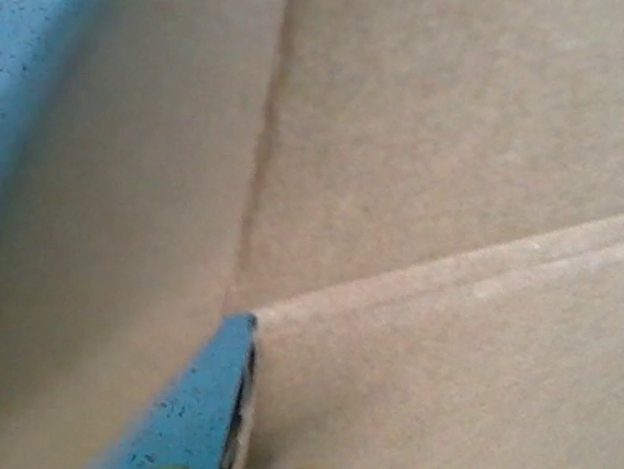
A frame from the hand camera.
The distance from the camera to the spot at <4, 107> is 27 cm.
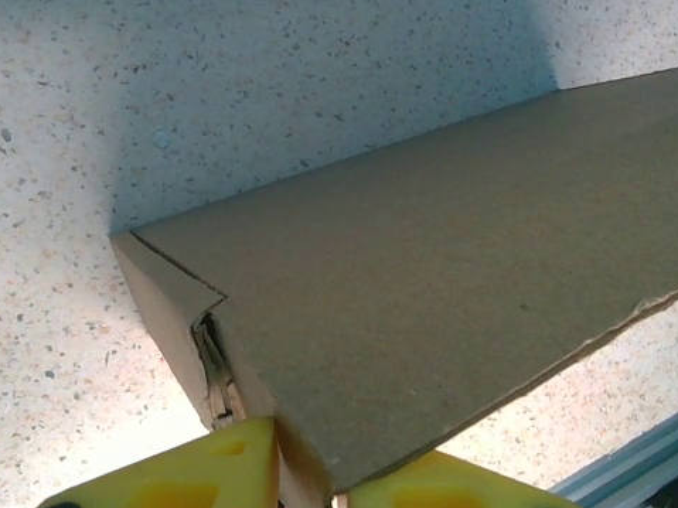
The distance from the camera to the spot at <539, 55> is 35 cm.
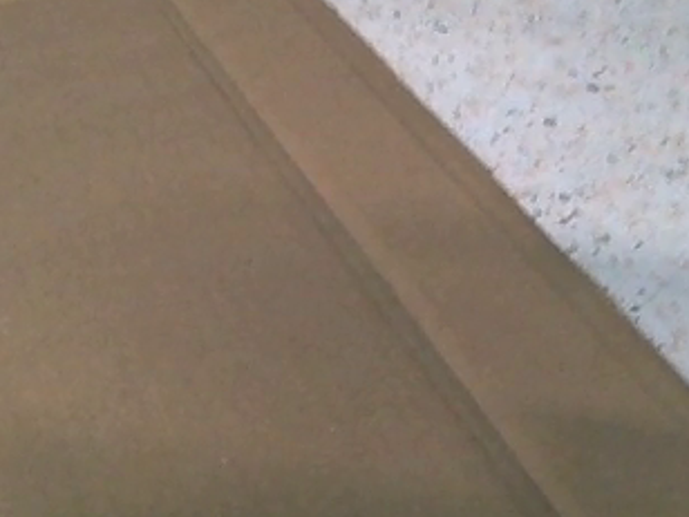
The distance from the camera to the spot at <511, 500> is 19 cm.
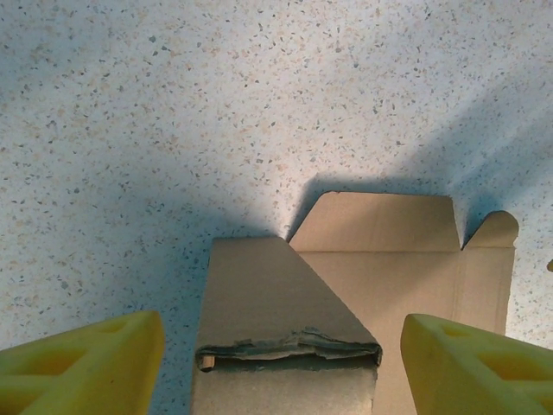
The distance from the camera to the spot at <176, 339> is 24 cm.
